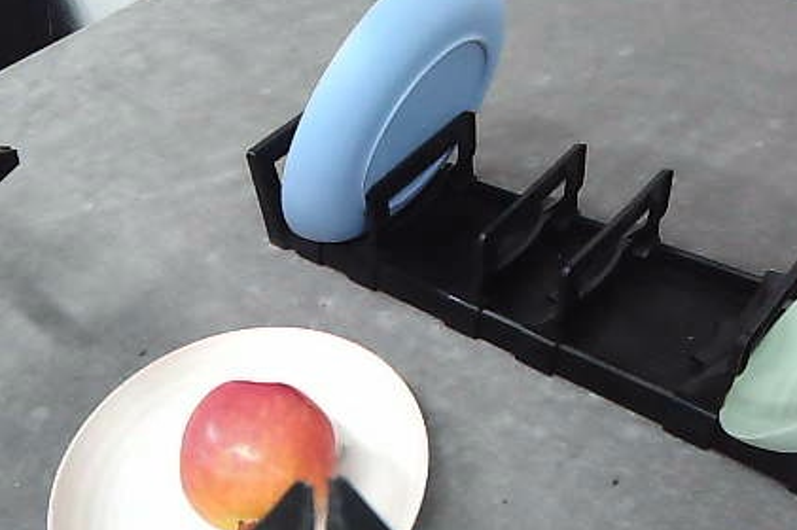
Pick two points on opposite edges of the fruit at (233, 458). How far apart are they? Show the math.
Actual size ≈ 7.5 cm
Edge pixels: (182, 482), (325, 417)
Apparent size = √((325 − 182)² + (482 − 417)²) = 157 px
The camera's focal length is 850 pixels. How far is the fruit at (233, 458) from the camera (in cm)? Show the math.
Distance = focal length × actual size ÷ apparent size = 850 × 7.5 ÷ 157 = 40.6 cm
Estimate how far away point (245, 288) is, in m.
0.590
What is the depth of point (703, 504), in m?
0.415
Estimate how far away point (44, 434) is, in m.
0.521
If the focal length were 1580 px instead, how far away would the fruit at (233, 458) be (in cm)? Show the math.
Distance = focal length × actual size ÷ apparent size = 1580 × 7.5 ÷ 157 = 75.5 cm
